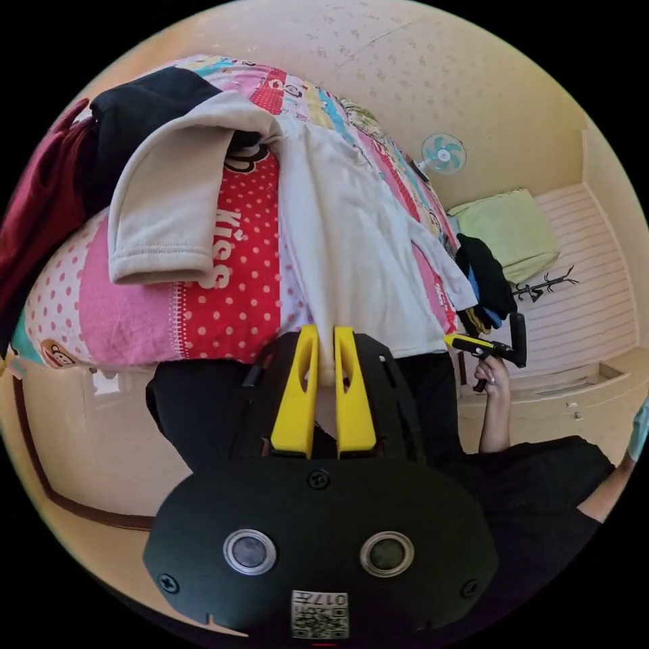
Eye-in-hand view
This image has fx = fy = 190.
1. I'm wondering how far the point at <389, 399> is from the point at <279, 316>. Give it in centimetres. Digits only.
17.0
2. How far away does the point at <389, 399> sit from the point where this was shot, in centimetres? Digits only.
7.7
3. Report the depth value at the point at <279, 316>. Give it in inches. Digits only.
8.6
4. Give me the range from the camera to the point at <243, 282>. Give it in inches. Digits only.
7.6
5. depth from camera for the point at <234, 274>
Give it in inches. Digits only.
7.4
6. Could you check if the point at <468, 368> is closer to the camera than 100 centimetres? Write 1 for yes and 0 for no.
0
